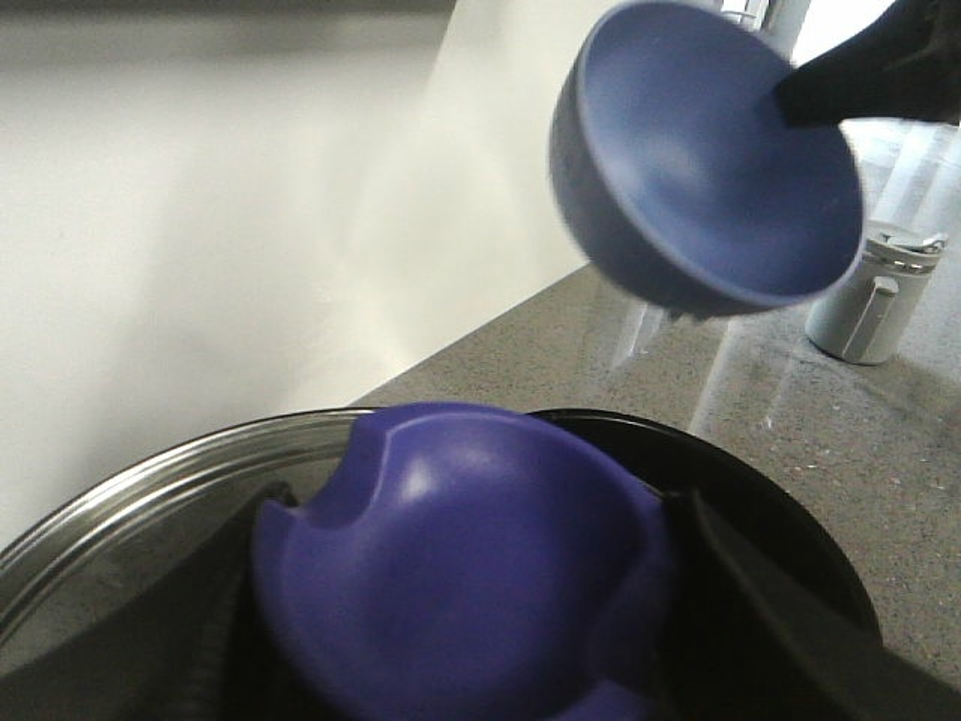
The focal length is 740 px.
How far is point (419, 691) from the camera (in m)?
0.09
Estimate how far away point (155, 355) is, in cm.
38.1
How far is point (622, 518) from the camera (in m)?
0.10
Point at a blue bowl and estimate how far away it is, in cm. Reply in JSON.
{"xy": [715, 209], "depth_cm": 36.7}
